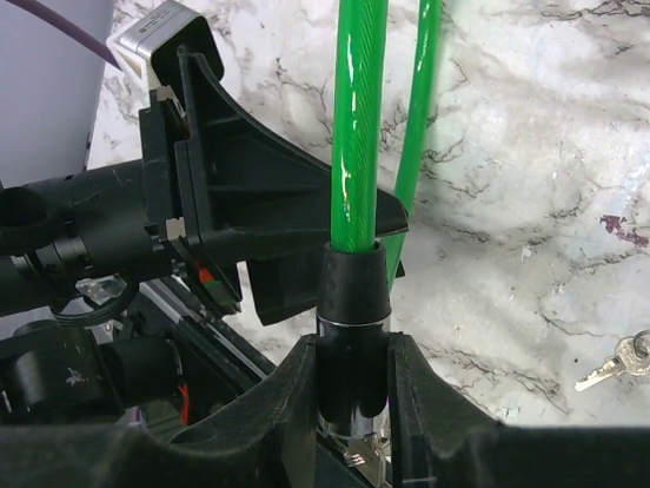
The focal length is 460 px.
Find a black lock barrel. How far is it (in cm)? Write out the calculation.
Pixel: (357, 318)
Edge pixels: (317, 341), (386, 341)
Apparent span = 386 - 317 = 69 px
Actual span: about 1.9 cm
Depth = focal length * actual span / apparent span = 460 * 1.9 / 69 = 12.7 cm
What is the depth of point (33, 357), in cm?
33.2
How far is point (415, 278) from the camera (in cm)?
30.2
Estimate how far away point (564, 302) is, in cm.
25.4
